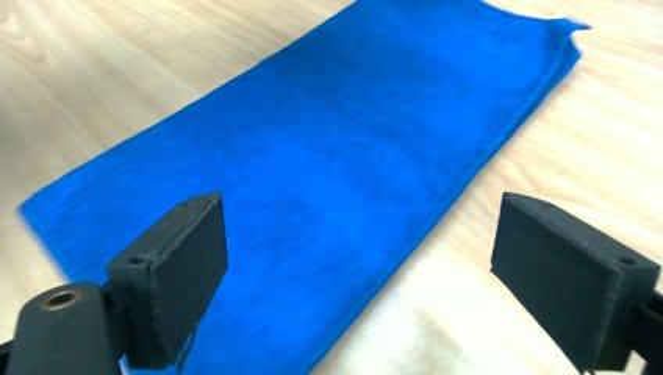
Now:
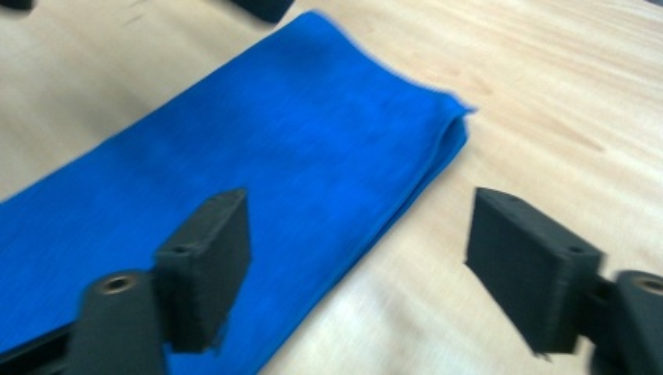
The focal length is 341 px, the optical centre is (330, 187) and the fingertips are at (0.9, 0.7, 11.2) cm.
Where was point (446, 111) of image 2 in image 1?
[558, 33]
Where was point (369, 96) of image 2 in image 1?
[479, 29]
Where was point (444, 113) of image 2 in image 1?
[557, 37]
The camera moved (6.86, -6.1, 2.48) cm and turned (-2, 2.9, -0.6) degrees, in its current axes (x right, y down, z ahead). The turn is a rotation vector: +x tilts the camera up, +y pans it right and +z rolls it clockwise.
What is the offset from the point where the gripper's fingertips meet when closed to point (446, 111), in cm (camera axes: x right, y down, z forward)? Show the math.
Same point in image 1: (558, 33)
Lens distortion: small
Without the rotation = (558, 33) rotated by (2, -2.9, 0.6) degrees = (539, 26)
Shift in x = 539 − 446 = 93 px
Pixels from centre = 539 − 330 = 209 px
Depth = (focal length × move right − pixels from centre × move ahead) ÷ shift = (341 × 6.86 − 209 × 2.48) ÷ 93 = (2339.26 − 518.32) ÷ 93 = 1820.94 ÷ 93 = 19.6 cm
Right of the camera = (x − centre x) × depth ÷ focal length = (446 − 330) × 19.6 ÷ 341 = 6.7 cm
Down from the camera = (y − centre y) × depth ÷ focal length = (111 − 187) × 19.6 ÷ 341 = -4.4 cm
Offset = (right, down, depth) − fingertips = (6.7, -4.4, 19.6) − (0.9, 0.7, 11.2) = (5.8, -5.1, 8.4) cm
Between the fingers? no
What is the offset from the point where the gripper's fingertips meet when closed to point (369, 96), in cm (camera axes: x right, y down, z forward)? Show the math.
Same point in image 1: (479, 29)
Lens distortion: small
Without the rotation = (479, 29) rotated by (2, -2.9, 0.6) degrees = (463, 19)
Shift in x = 463 − 369 = 94 px
Pixels from centre = 463 − 330 = 133 px
Depth = (focal length × move right − pixels from centre × move ahead) ÷ shift = (341 × 6.86 − 133 × 2.48) ÷ 94 = (2339.26 − 329.84) ÷ 94 = 2009.42 ÷ 94 = 21.4 cm
Right of the camera = (x − centre x) × depth ÷ focal length = (369 − 330) × 21.4 ÷ 341 = 2.4 cm
Down from the camera = (y − centre y) × depth ÷ focal length = (96 − 187) × 21.4 ÷ 341 = -5.7 cm
Offset = (right, down, depth) − fingertips = (2.4, -5.7, 21.4) − (0.9, 0.7, 11.2) = (1.5, -6.4, 10.2) cm
Between the fingers? no
